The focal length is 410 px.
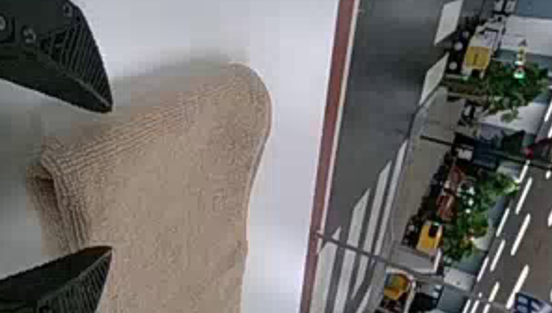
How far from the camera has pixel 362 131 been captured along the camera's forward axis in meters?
3.96

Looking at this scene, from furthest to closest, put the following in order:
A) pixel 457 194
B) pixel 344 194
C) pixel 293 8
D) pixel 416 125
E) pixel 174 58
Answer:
pixel 457 194 → pixel 416 125 → pixel 344 194 → pixel 293 8 → pixel 174 58

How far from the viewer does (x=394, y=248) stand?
766.1 centimetres

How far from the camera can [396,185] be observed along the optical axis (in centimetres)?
653.6

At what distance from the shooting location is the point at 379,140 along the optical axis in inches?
184.87

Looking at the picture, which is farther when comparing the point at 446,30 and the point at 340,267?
the point at 446,30

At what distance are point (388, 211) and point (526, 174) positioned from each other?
7253 mm

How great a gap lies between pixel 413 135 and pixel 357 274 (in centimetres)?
234.6

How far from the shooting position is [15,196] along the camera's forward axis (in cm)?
21.0

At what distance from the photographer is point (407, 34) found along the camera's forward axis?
14.640ft

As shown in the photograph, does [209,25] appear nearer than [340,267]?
Yes

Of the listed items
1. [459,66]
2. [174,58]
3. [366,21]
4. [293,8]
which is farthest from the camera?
[459,66]

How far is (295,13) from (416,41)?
5.05 m

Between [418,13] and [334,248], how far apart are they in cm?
276.3

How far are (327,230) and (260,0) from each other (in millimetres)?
3589

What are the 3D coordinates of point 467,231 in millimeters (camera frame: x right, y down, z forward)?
(4749, 1892, 10155)

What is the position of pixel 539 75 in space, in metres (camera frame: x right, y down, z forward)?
(5.398, -1.654, 8.575)

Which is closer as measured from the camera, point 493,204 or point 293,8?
point 293,8

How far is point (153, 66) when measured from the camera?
264mm

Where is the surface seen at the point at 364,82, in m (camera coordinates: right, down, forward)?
(0.768, -0.640, 3.611)

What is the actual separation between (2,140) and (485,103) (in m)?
9.15

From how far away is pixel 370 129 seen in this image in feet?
13.89

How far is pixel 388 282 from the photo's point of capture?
26.442ft
